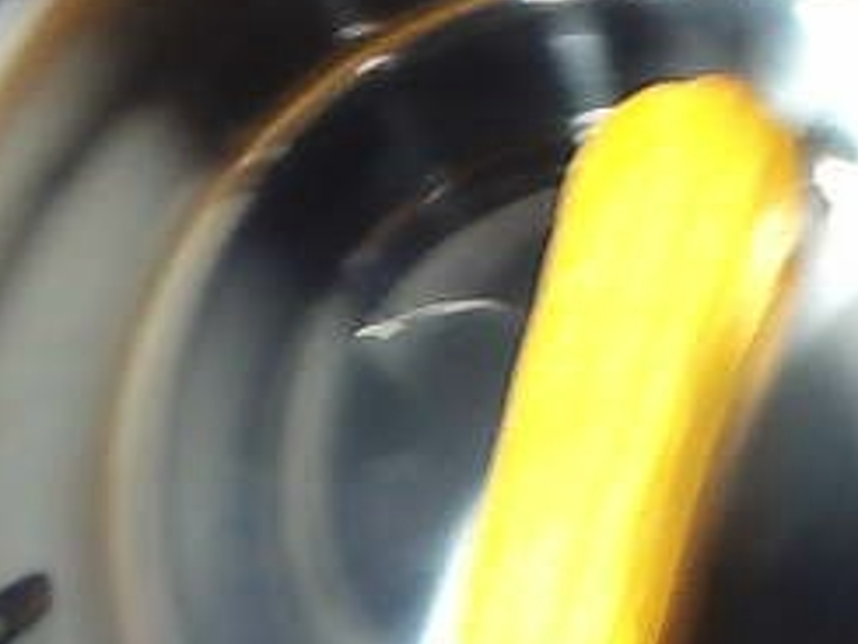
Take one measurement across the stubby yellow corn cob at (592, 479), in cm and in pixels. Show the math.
Physical size ≈ 3.8 cm
Edge pixels: (494, 448), (714, 517)
Size in pixels = √((714 − 494)² + (517 − 448)²) = 231 px
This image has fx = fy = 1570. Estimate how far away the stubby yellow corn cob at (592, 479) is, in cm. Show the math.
Depth = focal length × physical size ÷ size in pixels = 1570 × 3.8 ÷ 231 = 25.8 cm
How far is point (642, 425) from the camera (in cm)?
24.5
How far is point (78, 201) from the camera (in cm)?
28.3
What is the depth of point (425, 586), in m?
0.311
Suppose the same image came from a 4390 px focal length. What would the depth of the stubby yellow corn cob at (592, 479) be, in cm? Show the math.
Depth = focal length × physical size ÷ size in pixels = 4390 × 3.8 ÷ 231 = 72.2 cm
